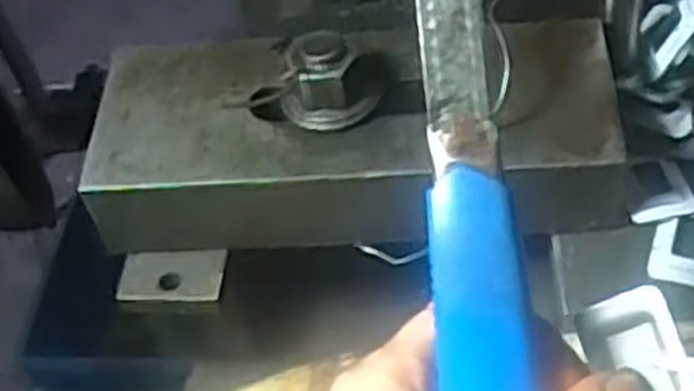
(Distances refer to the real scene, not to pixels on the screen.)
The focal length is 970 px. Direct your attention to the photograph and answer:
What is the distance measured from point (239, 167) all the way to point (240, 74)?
51mm

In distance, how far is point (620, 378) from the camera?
0.864 feet

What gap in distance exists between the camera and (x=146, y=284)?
0.383 m

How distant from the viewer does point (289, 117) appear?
0.375 m

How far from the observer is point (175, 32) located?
1.600 metres

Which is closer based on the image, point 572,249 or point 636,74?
point 572,249

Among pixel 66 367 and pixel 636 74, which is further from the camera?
pixel 66 367

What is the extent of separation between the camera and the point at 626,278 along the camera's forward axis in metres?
0.354

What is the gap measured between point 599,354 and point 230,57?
205 mm

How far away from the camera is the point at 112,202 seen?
374mm

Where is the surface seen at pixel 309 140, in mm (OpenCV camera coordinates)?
(-14, -21, 370)

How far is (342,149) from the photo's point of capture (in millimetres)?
365

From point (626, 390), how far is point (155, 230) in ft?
0.655

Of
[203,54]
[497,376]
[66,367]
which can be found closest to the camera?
[497,376]

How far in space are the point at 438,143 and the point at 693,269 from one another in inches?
5.37

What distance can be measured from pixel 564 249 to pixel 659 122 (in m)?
0.070

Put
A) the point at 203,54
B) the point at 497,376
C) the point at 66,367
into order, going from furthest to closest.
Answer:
1. the point at 66,367
2. the point at 203,54
3. the point at 497,376

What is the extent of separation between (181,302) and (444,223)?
0.478 feet

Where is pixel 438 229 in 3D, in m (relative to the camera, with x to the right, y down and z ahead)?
(0.025, 0.009, 0.263)

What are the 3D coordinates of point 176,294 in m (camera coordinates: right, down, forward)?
(-0.065, 0.038, 0.376)

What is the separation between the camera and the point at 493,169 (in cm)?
26.1

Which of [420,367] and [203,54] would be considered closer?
[420,367]

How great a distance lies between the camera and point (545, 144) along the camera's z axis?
35.2 cm
